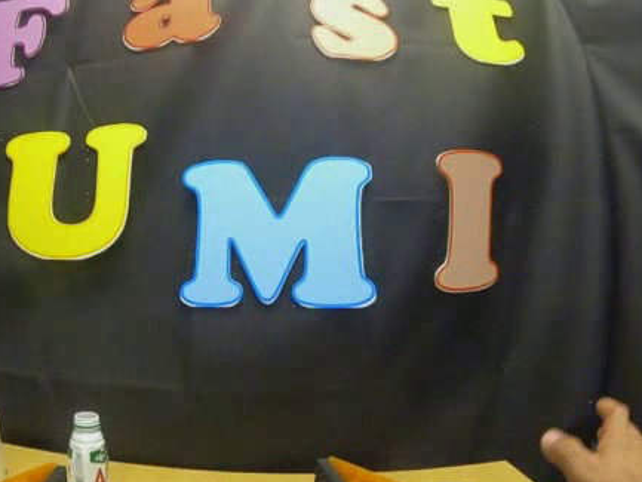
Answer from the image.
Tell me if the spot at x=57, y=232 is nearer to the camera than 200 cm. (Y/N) Y.
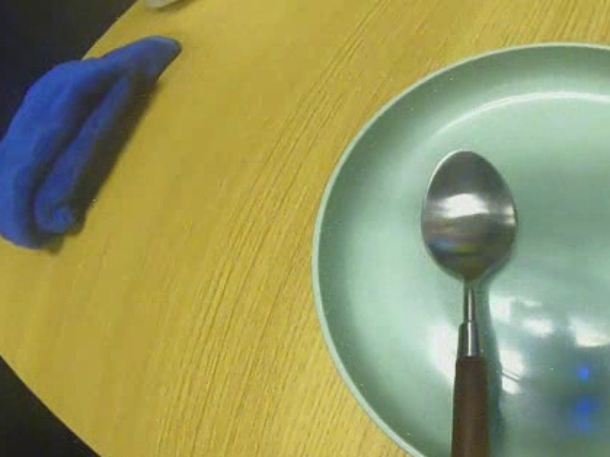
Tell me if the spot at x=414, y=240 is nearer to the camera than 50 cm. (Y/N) Y.
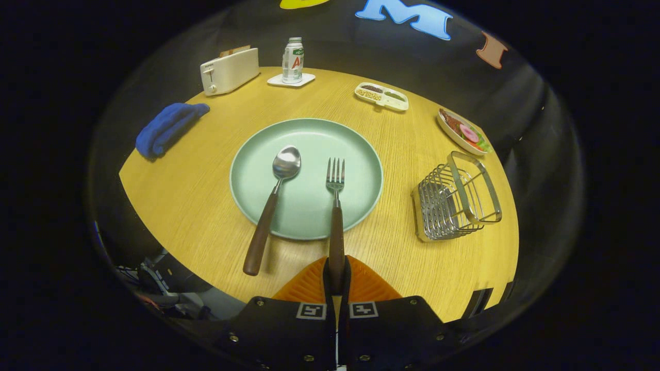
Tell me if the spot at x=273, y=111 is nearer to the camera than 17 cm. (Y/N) N.
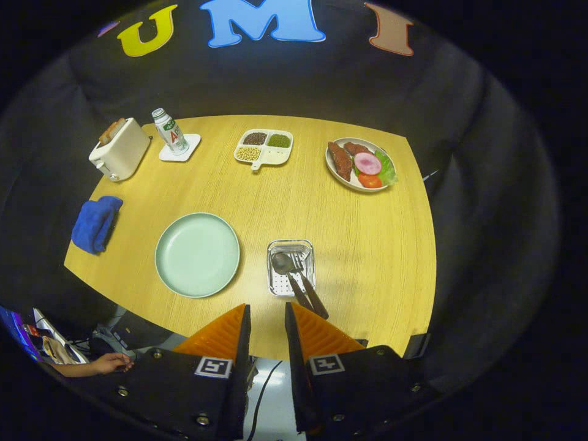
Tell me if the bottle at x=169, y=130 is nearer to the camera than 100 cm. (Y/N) Y.
